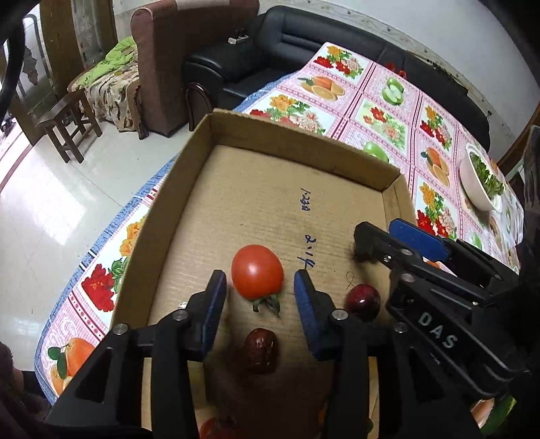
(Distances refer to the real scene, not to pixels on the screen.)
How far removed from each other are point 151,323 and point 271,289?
0.086 metres

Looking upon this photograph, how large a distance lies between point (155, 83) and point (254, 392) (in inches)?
50.20

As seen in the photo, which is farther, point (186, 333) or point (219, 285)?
point (219, 285)

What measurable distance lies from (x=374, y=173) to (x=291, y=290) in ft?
0.467

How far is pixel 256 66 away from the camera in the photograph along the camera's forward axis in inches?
38.44

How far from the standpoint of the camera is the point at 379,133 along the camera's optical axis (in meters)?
0.254

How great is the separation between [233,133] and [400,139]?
10.60 inches

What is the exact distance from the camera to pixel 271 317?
131 mm

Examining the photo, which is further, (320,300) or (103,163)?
(103,163)

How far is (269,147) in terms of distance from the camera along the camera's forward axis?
18.9cm

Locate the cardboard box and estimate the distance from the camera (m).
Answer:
(236, 135), 0.183 m

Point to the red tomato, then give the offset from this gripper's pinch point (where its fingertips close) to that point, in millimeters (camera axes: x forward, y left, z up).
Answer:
[257, 272], offset (-15, 1, 6)

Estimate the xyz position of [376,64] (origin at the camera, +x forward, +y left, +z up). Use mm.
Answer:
(299, -253, 338)

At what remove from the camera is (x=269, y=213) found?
0.549ft

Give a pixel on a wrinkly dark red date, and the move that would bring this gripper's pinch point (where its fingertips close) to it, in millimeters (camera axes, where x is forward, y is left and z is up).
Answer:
(261, 350), offset (-25, -1, -41)

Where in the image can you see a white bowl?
(476, 189)

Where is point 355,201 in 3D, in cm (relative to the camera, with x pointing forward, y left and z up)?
(18.9, -9.4, 2.0)

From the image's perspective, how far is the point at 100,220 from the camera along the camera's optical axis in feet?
3.083

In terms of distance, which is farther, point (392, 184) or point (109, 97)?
point (109, 97)

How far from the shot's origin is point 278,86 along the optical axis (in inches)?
10.58

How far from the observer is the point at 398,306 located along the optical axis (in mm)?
67
